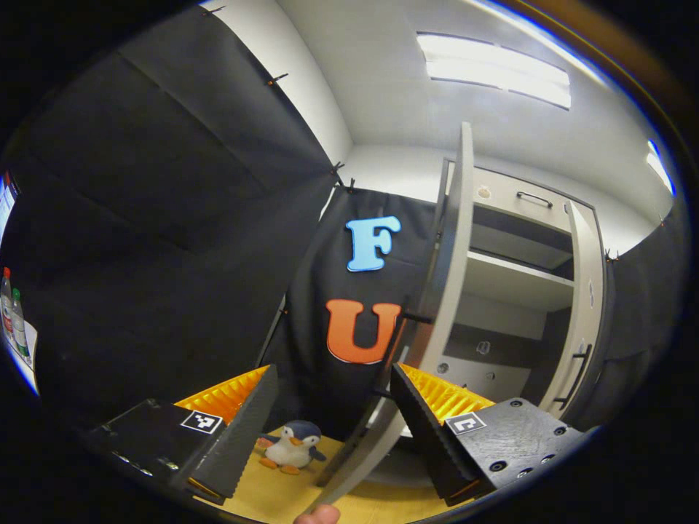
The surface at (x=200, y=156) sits 51 centimeters from the camera.
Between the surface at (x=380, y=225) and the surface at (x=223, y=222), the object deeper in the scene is the surface at (x=380, y=225).
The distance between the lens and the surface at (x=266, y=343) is 97 centimeters.
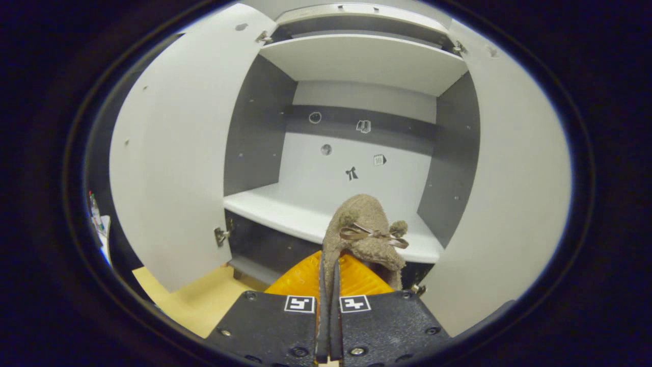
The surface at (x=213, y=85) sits 20 centimeters from the camera.
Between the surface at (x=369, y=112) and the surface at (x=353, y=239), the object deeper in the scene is the surface at (x=369, y=112).
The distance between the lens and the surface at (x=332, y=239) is 15 centimeters.
